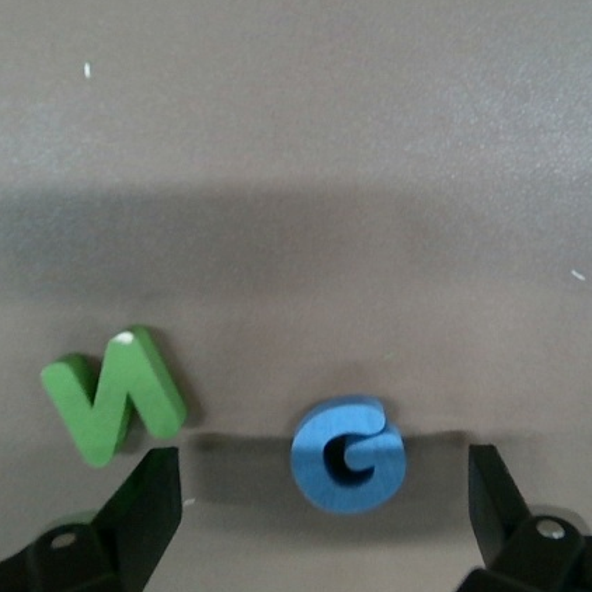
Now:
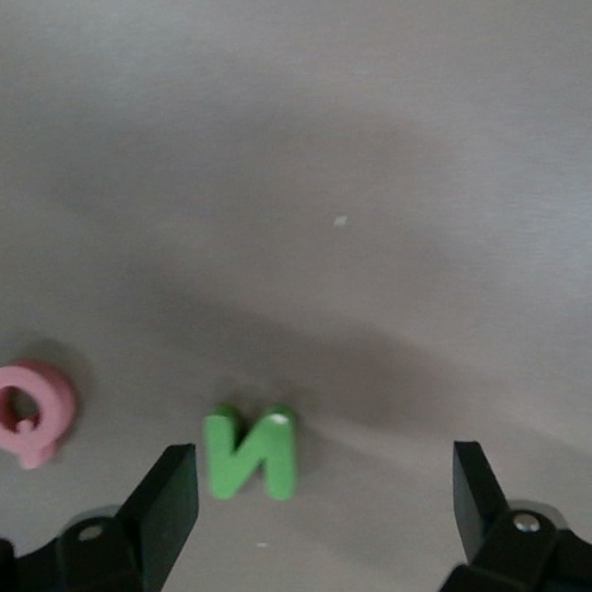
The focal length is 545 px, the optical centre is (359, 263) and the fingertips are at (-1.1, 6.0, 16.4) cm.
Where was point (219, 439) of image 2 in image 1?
[68, 395]
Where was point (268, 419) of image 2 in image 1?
[113, 343]
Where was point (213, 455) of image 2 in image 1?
[68, 414]
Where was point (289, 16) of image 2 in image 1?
out of view
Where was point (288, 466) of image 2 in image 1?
[161, 391]
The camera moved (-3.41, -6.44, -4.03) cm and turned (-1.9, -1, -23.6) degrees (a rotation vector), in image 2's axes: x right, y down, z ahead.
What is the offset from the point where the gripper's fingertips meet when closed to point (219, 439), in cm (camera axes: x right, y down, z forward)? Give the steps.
Same point in image 1: (68, 395)
Lens distortion: small
With the camera's turn undone = (68, 395) rotated by (1.9, 1, 23.6) degrees = (57, 252)
Parallax in y = 252 - 439 = -187 px
Pixels from centre = 252 - 263 = -11 px
Depth = (focal length * move down - pixels from centre * move ahead) / parallax = (545 * (-6.44) - (-11) * (-4.03)) / (-187) = (-3509.8 - 44.33) / (-187) = -3554.13 / (-187) = 19.0 cm
Right of the camera = (x - centre x) * depth / focal length = (219 - 359) * 19.0 / 545 = -4.9 cm
Down from the camera = (y - centre y) * depth / focal length = (439 - 263) * 19.0 / 545 = 6.1 cm
From the fingertips = (right, down, depth) - fingertips = (-4.9, 6.1, 19.0) - (-1.1, 6.0, 16.4) = (-3.8, 0.1, 2.6) cm
Would closing now pinch that exact spot? no
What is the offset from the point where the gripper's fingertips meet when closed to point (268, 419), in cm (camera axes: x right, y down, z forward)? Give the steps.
Same point in image 1: (113, 343)
Lens distortion: small
With the camera's turn undone = (113, 343) rotated by (1.9, 1, 23.6) degrees = (117, 222)
Parallax in y = 222 - 419 = -197 px
Pixels from centre = 222 - 263 = -41 px
Depth = (focal length * move down - pixels from centre * move ahead) / parallax = (545 * (-6.44) - (-41) * (-4.03)) / (-197) = (-3509.8 - 165.23) / (-197) = -3675.03 / (-197) = 18.7 cm
Right of the camera = (x - centre x) * depth / focal length = (268 - 359) * 18.7 / 545 = -3.1 cm
Down from the camera = (y - centre y) * depth / focal length = (419 - 263) * 18.7 / 545 = 5.4 cm
From the fingertips = (right, down, depth) - fingertips = (-3.1, 5.4, 18.7) - (-1.1, 6.0, 16.4) = (-2.0, -0.6, 2.3) cm
Would closing now pinch that exact spot? no
